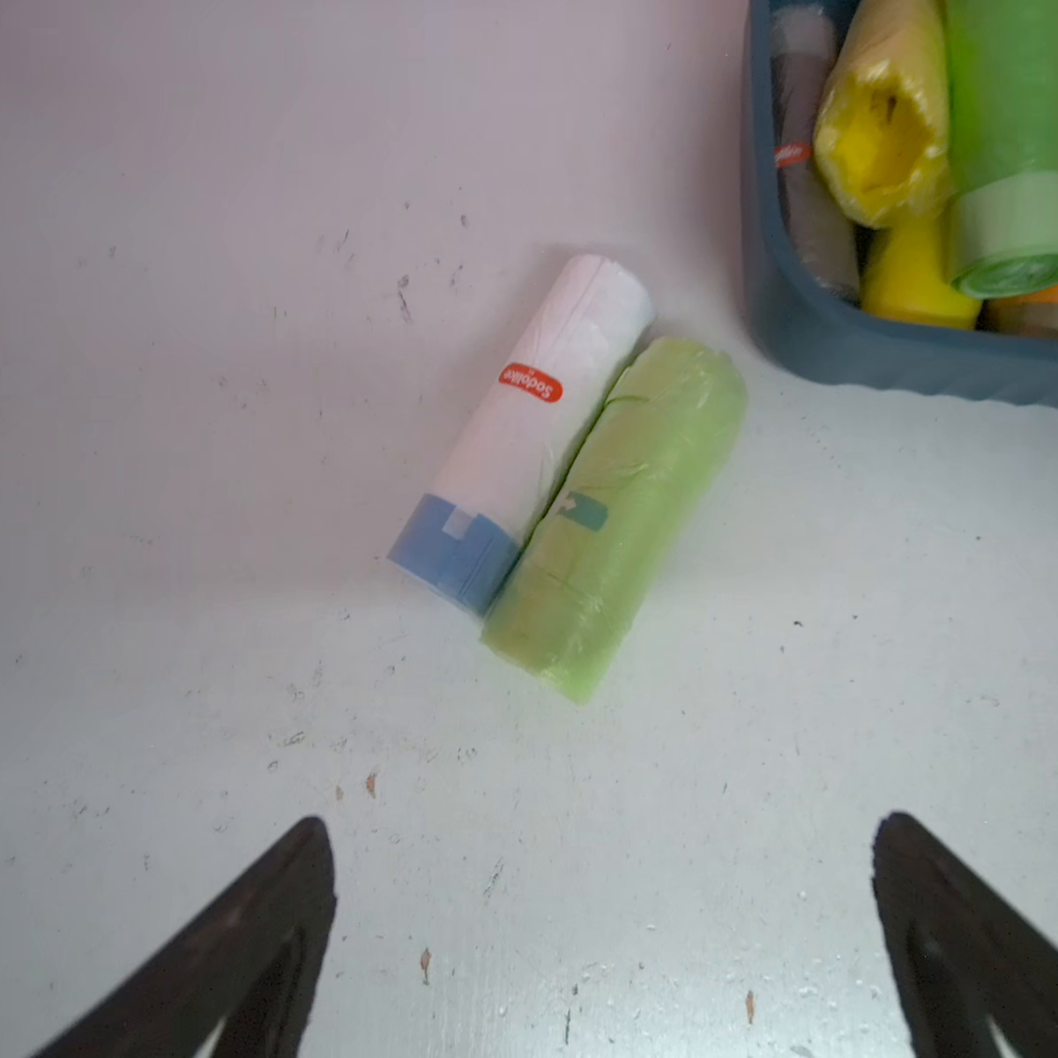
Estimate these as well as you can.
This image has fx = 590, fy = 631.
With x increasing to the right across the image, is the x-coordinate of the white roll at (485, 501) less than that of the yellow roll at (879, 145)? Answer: Yes
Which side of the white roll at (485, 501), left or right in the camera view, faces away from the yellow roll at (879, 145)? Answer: Left
